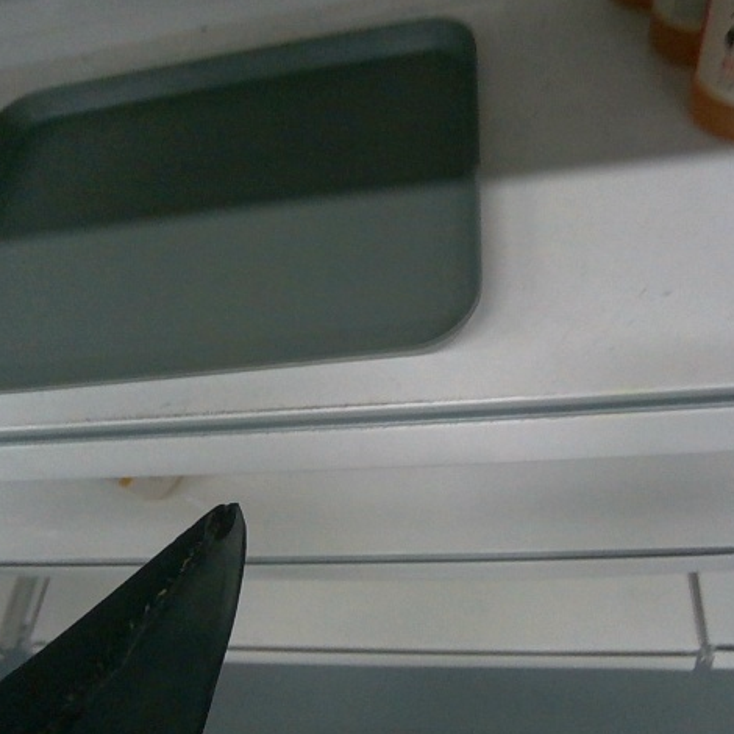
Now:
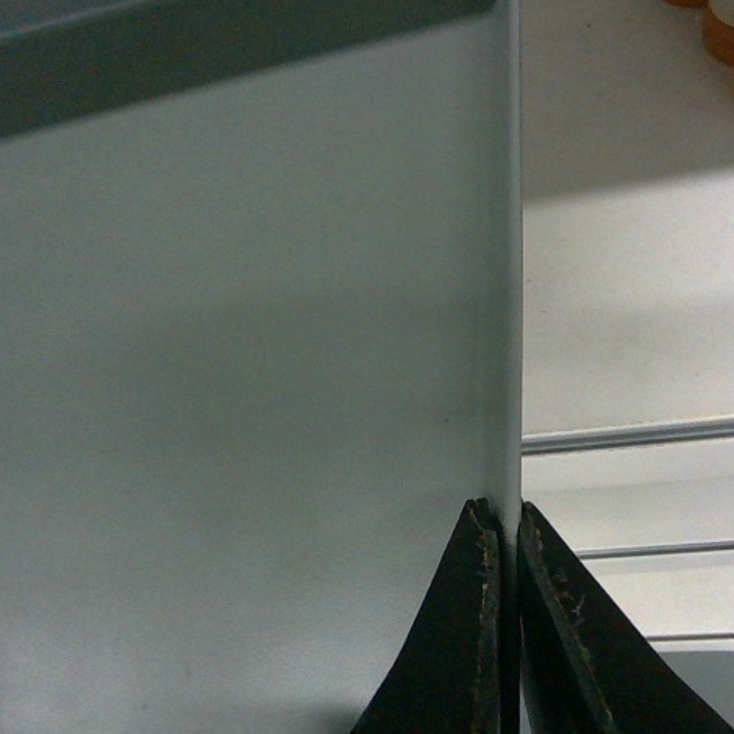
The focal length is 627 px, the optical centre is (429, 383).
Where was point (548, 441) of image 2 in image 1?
[461, 408]
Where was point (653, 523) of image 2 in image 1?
[597, 526]
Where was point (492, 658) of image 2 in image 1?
on the gripper
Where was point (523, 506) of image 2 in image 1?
on the gripper
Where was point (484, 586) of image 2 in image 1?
on the gripper
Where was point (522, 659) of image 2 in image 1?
on the gripper
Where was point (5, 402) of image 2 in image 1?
out of view
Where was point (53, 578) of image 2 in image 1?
out of view
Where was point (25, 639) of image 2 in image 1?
out of view
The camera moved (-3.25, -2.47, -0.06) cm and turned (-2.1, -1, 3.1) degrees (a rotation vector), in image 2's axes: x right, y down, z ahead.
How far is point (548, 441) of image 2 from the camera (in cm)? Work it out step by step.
Match in image 1: (461, 408)
Lens distortion: small
Corrected for the turn = (461, 408) rotated by (2.1, 1, -3.1) degrees = (473, 383)
Shift in x = 473 - 548 = -75 px
Pixels from centre = 473 - 429 = 44 px
Depth = (focal length · move right - pixels from centre · move ahead) / shift = (627 · (-3.25) - 44 · (-0.06)) / (-75) = (-2037.75 - (-2.64)) / (-75) = -2035.11 / (-75) = 27.1 cm
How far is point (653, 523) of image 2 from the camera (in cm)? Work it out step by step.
Match in image 1: (597, 526)
Lens distortion: small
Corrected for the turn = (597, 526) rotated by (2.1, 1, -3.1) degrees = (614, 493)
Shift in x = 614 - 653 = -39 px
Pixels from centre = 614 - 429 = 185 px
Depth = (focal length · move right - pixels from centre · move ahead) / shift = (627 · (-3.25) - 185 · (-0.06)) / (-39) = (-2037.75 - (-11.1)) / (-39) = -2026.65 / (-39) = 52.0 cm
